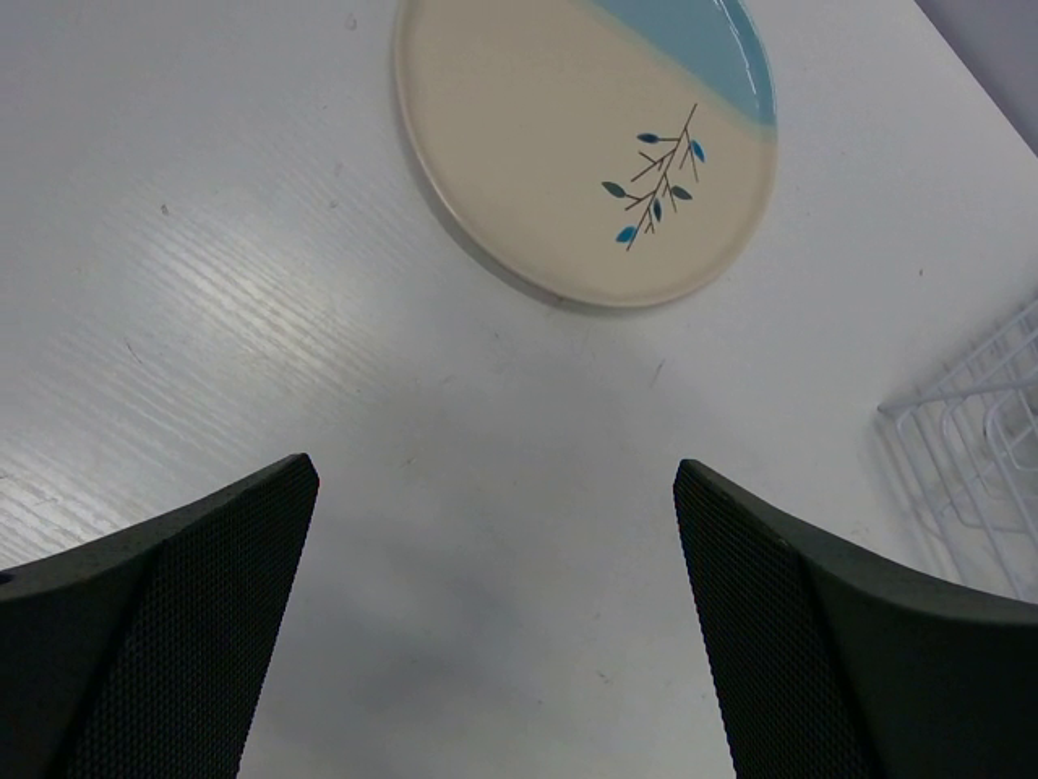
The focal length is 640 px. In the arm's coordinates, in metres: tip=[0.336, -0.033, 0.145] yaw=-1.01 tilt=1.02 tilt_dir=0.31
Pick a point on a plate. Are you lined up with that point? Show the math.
Plate: at (592, 137)
Going straight down, the gripper lands at: (392, 460)
Gap right in the picture ≈ 0.090 m
Gap up in the picture ≈ 0.156 m
Picture right, in the arm's axes = (cos(yaw), sin(yaw)) = (cos(-1.01), sin(-1.01)) = (0.532, -0.847)
Picture up, in the arm's axes = (-sin(yaw), cos(yaw)) = (0.847, 0.532)
Move = gap right · picture right + gap up · picture up = 0.090 · (0.532, -0.847) + 0.156 · (0.847, 0.532) = (0.180, 0.007) m
New position = tip + move = (0.336, -0.033) + (0.180, 0.007) = (0.516, -0.026) m
Length of the move = √(0.180² + 0.007²) = 0.180 m
Lined up (within 0.02 m)? 0.180 ≥ 0.02, so no
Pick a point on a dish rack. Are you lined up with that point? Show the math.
Dish rack: at (967, 430)
Going straight down, the gripper lands at: (392, 460)
Gap right in the picture ≈ 0.362 m
Gap up in the picture ≈ 0.020 m
Picture right, in the arm's axes = (cos(yaw), sin(yaw)) = (cos(-1.01), sin(-1.01)) = (0.532, -0.847)
Picture up, in the arm's axes = (-sin(yaw), cos(yaw)) = (0.847, 0.532)
Move = gap right · picture right + gap up · picture up = 0.362 · (0.532, -0.847) + 0.020 · (0.847, 0.532) = (0.210, -0.296) m
New position = tip + move = (0.336, -0.033) + (0.210, -0.296) = (0.546, -0.329) m
Length of the move = √(0.210² + (-0.296)²) = 0.363 m
Lined up (within 0.02 m)? 0.363 ≥ 0.02, so no
